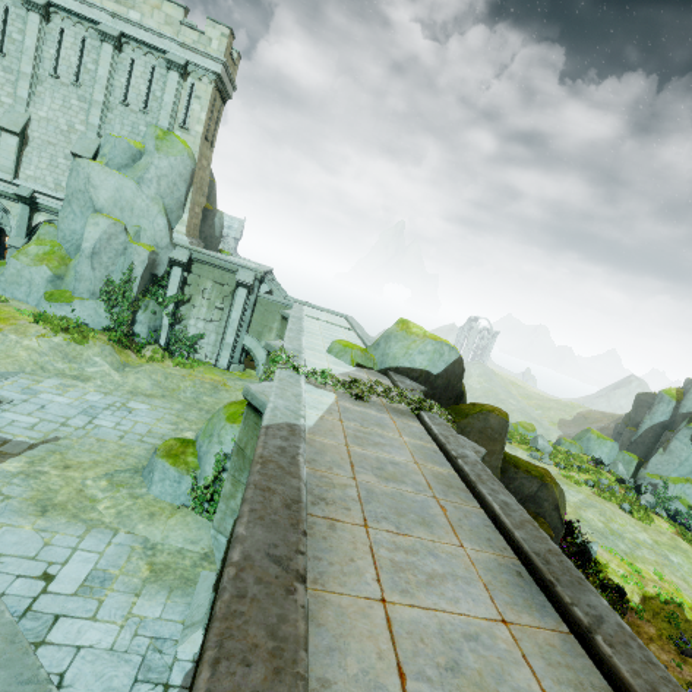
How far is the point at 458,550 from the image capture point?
545 cm

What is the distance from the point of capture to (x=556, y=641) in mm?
4210

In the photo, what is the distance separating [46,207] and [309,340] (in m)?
17.4

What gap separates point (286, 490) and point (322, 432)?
119 inches

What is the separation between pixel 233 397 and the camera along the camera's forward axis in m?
24.0

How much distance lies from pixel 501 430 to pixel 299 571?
1198 centimetres

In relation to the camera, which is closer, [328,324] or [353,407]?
[353,407]

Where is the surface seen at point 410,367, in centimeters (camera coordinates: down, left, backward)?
(80, -218, -1541)

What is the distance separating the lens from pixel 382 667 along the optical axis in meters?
3.35

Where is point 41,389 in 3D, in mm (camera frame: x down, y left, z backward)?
(1760, 11113, -18323)

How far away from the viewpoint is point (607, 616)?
4478 millimetres

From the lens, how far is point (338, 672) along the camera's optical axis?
322cm

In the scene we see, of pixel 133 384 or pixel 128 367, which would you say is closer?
pixel 133 384

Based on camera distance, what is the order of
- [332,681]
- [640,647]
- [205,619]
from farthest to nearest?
1. [205,619]
2. [640,647]
3. [332,681]

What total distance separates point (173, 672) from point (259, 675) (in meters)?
6.98

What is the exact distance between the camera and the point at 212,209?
30731 millimetres

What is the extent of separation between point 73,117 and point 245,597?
2912 centimetres

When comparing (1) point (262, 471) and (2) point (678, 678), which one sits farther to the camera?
(2) point (678, 678)

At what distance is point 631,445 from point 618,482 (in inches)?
433

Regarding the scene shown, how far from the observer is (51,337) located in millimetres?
21833

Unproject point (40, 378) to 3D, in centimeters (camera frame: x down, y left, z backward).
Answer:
(140, 1177, -1937)

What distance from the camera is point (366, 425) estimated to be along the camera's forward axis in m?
9.50

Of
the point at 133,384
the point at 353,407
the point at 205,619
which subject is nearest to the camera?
the point at 205,619
